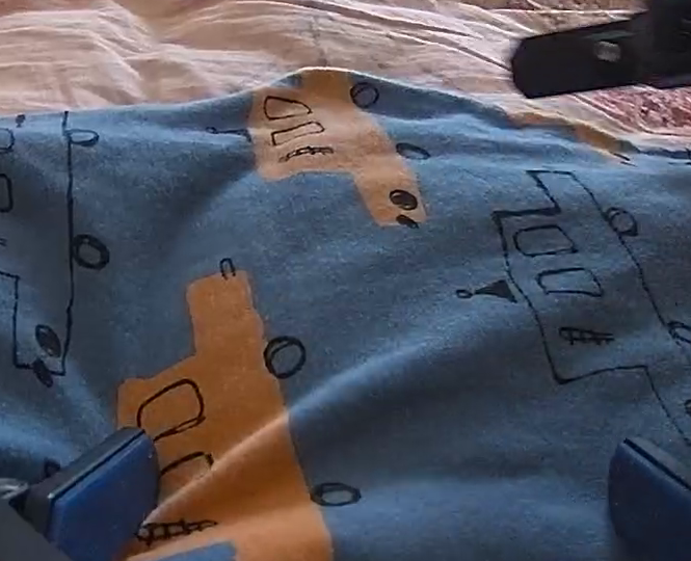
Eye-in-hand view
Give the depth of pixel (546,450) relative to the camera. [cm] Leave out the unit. 15.0
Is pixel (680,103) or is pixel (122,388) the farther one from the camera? pixel (680,103)
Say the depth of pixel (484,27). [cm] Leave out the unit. 36.6
